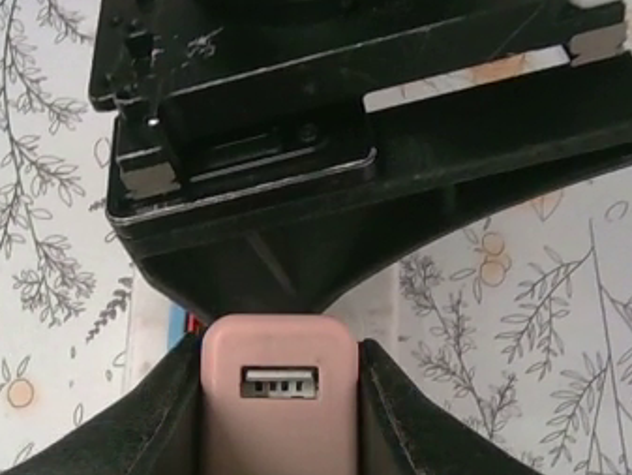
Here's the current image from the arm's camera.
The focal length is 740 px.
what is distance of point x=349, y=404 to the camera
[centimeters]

It's roughly 11.7 cm from the lens.

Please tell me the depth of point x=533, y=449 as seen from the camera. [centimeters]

It's roughly 24.3 cm from the lens.

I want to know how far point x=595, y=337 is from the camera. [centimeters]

About 25.7 cm.

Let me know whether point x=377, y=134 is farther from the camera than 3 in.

Yes.

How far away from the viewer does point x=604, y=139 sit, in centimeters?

12.9 cm or so.

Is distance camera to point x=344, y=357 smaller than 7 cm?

No.

